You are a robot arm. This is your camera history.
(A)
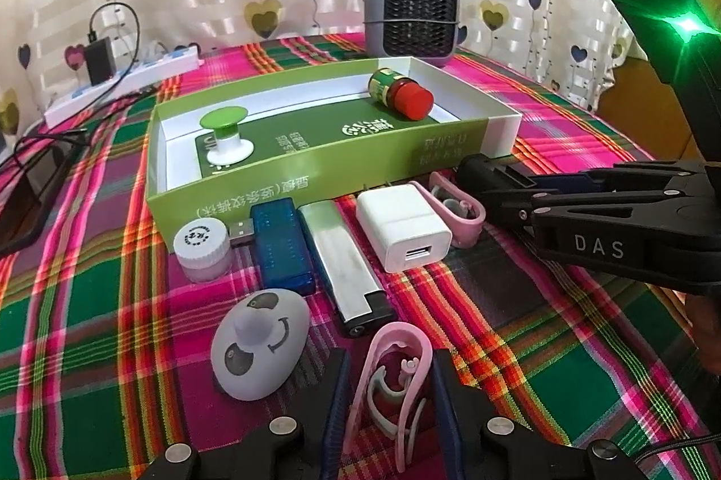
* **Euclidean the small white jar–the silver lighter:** 6.4 cm
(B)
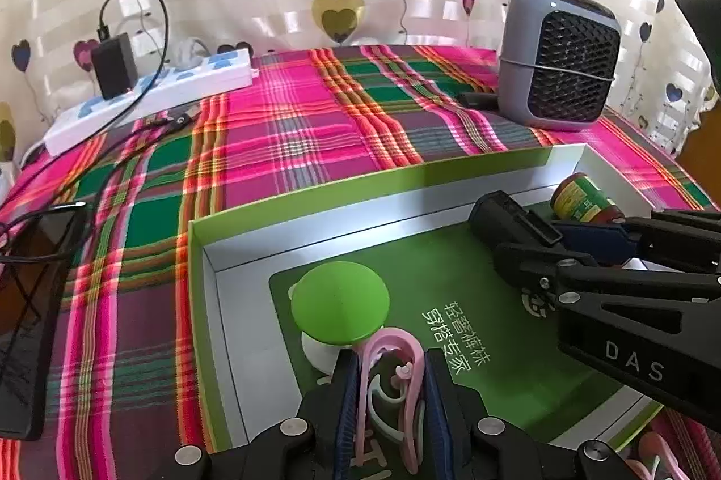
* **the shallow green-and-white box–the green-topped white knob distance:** 6.3 cm
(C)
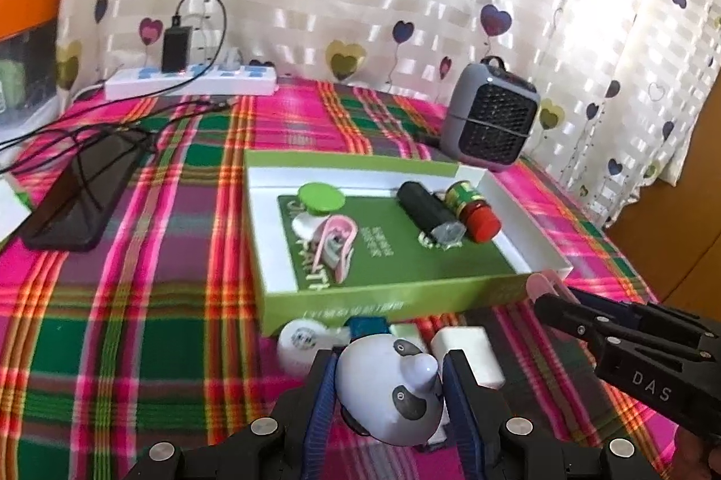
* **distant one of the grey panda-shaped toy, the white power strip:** the white power strip
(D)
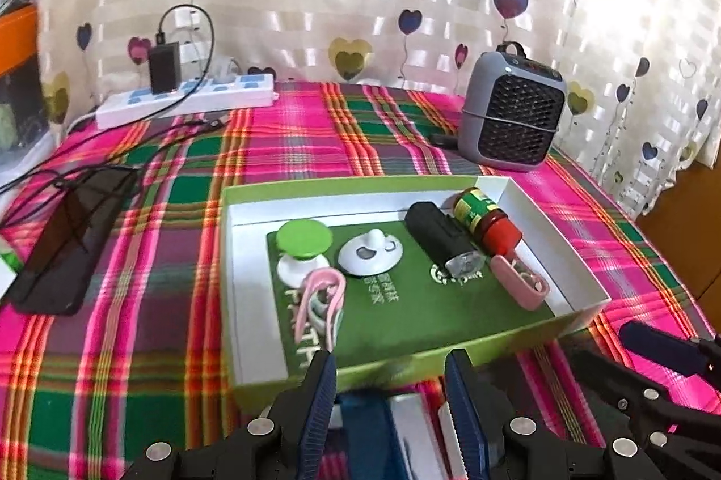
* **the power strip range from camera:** 35.2 cm
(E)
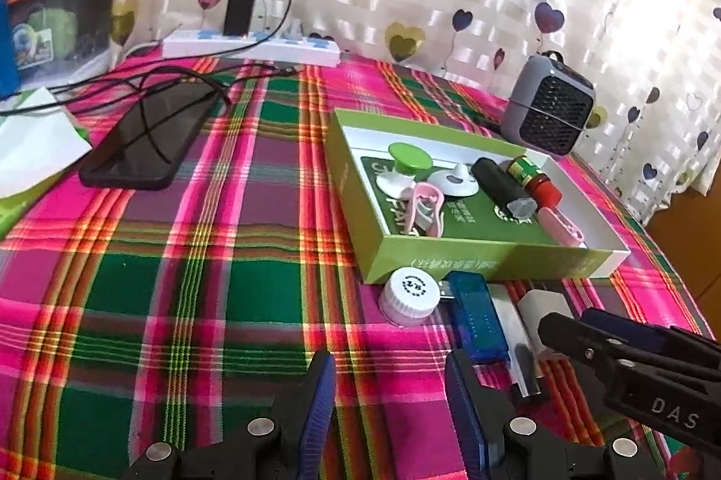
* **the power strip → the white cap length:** 39.8 cm
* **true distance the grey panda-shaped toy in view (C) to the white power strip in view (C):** 45.4 cm
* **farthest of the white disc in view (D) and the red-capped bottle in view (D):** the red-capped bottle
